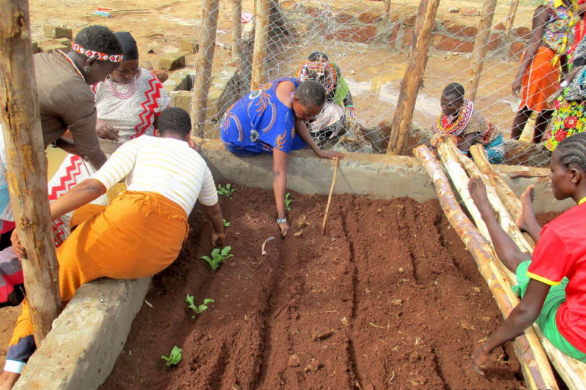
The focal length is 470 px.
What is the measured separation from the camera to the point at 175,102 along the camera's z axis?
19.0 feet

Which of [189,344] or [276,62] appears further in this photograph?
[276,62]

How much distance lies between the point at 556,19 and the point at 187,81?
443 cm

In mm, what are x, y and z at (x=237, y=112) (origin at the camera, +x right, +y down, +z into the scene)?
(-473, -708, 4055)

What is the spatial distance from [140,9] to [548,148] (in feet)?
36.4

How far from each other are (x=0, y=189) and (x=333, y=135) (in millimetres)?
3325

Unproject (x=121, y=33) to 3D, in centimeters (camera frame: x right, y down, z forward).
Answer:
(-129, -122, 356)

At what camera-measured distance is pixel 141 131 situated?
12.6 ft

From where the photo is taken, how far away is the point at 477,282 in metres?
3.50

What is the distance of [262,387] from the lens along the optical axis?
2.59 meters

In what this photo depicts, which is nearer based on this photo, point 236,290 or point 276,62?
point 236,290

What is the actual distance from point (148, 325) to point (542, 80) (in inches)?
180

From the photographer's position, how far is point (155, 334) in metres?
2.80

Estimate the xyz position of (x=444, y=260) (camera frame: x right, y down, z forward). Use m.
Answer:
(1.17, 0.50, 3.65)

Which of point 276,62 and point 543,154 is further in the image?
point 276,62

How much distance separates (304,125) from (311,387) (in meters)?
2.30

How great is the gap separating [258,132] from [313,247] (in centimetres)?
106

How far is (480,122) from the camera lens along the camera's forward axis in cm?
452

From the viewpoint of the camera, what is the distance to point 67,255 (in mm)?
2566

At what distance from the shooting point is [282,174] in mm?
3859

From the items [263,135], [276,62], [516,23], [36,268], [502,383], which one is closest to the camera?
[36,268]

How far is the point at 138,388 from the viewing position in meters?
2.48

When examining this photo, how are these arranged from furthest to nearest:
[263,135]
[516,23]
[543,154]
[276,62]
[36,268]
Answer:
[516,23] → [276,62] → [543,154] → [263,135] → [36,268]
